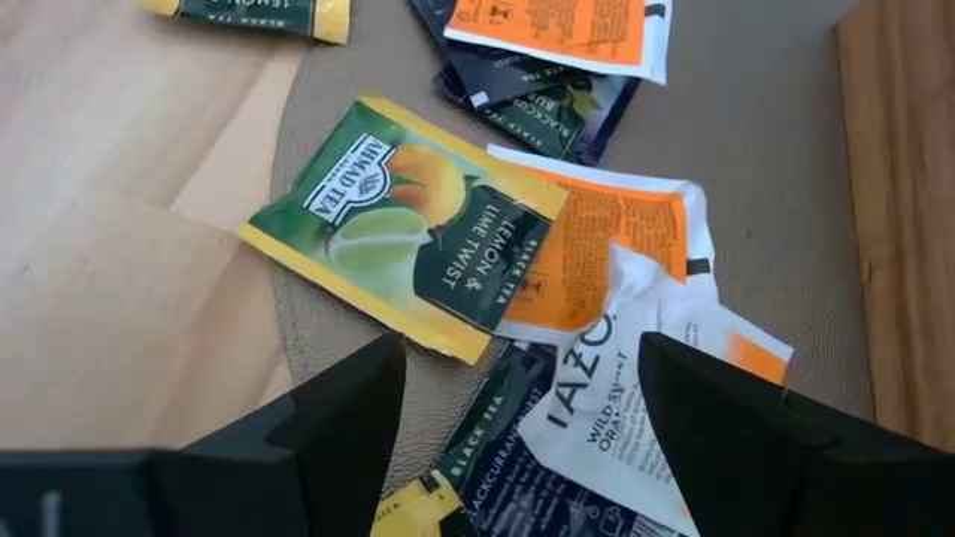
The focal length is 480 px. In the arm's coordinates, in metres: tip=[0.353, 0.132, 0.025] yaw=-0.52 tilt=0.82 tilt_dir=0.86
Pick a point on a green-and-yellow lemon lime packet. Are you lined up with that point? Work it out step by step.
Green-and-yellow lemon lime packet: pixel (406, 224)
Spot straight below the gripper: (496, 387)
Offset right in the image ≈ -0.029 m
Offset up in the image ≈ 0.046 m
Image right, in the arm's axes = (cos(yaw), sin(yaw)) = (cos(-0.52), sin(-0.52)) = (0.868, -0.497)
Image up, in the arm's axes = (-sin(yaw), cos(yaw)) = (0.497, 0.868)
Move = offset right * image right + offset up * image up = -0.029 * (0.868, -0.497) + 0.046 * (0.497, 0.868) = (-0.002, 0.054) m
New position = tip + move = (0.353, 0.132) + (-0.002, 0.054) = (0.351, 0.186) m
Distance to move = sqrt((-0.002)^2 + 0.054^2) = 0.054 m
Lined up (within 0.02 m)? 0.054 >= 0.02, so no
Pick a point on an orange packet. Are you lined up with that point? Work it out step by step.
Orange packet: pixel (593, 224)
Spot straight below the gripper: (496, 387)
Offset right in the image ≈ 0.033 m
Offset up in the image ≈ 0.056 m
Image right, in the arm's axes = (cos(yaw), sin(yaw)) = (cos(-0.52), sin(-0.52)) = (0.868, -0.497)
Image up, in the arm's axes = (-sin(yaw), cos(yaw)) = (0.497, 0.868)
Move = offset right * image right + offset up * image up = 0.033 * (0.868, -0.497) + 0.056 * (0.497, 0.868) = (0.056, 0.032) m
New position = tip + move = (0.353, 0.132) + (0.056, 0.032) = (0.409, 0.164) m
Distance to move = sqrt(0.056^2 + 0.032^2) = 0.064 m
Lined up (within 0.02 m)? 0.064 >= 0.02, so no
